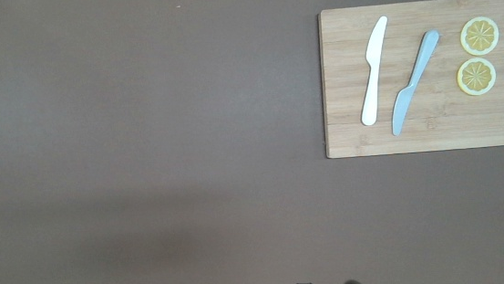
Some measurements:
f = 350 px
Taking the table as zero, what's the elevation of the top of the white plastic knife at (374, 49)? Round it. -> Approximately 2 centimeters
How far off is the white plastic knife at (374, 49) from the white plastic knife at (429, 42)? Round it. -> Approximately 9 centimeters
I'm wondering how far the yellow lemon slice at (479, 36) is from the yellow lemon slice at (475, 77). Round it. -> Approximately 6 centimeters
